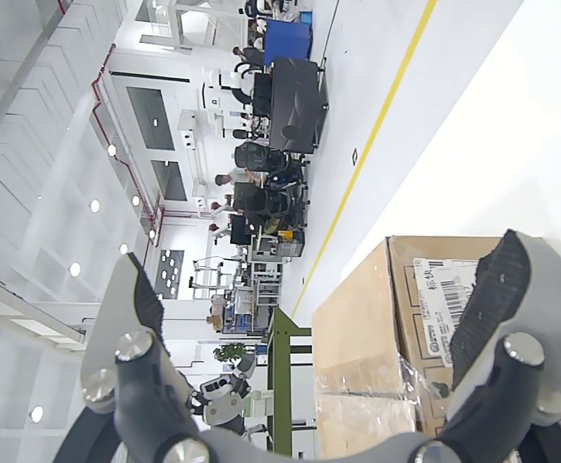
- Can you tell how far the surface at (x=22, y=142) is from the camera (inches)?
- 174.8 inches
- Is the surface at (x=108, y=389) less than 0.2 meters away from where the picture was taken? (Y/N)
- Y
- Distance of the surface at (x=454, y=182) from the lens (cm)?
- 42.9 centimeters
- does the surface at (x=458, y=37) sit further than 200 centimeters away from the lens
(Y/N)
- N
